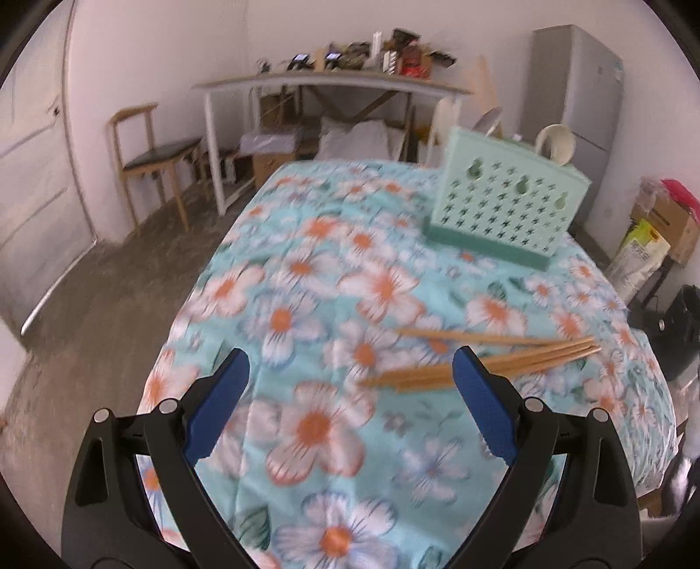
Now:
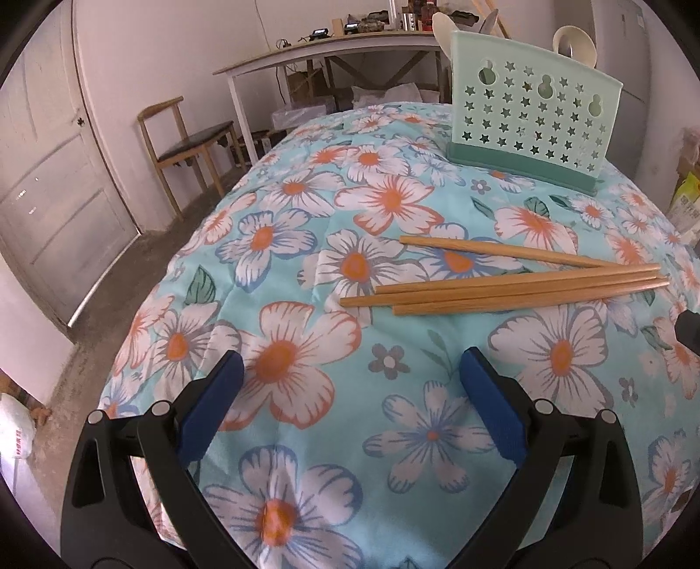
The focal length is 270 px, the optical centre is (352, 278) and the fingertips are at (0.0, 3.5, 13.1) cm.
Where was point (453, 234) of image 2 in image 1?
[434, 324]
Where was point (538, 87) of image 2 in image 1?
[516, 185]
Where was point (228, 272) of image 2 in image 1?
[254, 350]
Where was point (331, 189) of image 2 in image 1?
[333, 272]
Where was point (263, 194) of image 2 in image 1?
[271, 270]
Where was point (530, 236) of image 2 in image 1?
[491, 323]
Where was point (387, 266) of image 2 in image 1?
[387, 354]
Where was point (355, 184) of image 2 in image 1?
[353, 269]
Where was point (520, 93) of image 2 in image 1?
[499, 189]
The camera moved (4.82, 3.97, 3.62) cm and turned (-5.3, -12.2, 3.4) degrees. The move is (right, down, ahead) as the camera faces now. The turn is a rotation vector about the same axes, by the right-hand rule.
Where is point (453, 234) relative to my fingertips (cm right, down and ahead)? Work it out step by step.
Same point in image 1: (434, 324)
Lens distortion: too large to triangulate
Depth ≈ 15.6 cm
Right of the camera ≈ 6.3 cm
Down from the camera ≈ -2.7 cm
Offset = (right, down, depth) − fingertips = (6.3, -2.7, 15.6) − (0.0, 3.5, 13.1) = (6.3, -6.2, 2.5) cm
Between the fingers? no
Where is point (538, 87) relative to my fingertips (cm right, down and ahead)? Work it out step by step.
Same point in image 1: (516, 185)
Lens distortion: too large to triangulate
Depth ≈ 15.1 cm
Right of the camera ≈ 16.9 cm
Down from the camera ≈ -17.3 cm
Offset = (right, down, depth) − fingertips = (16.9, -17.3, 15.1) − (0.0, 3.5, 13.1) = (16.9, -20.8, 2.0) cm
Between the fingers? no
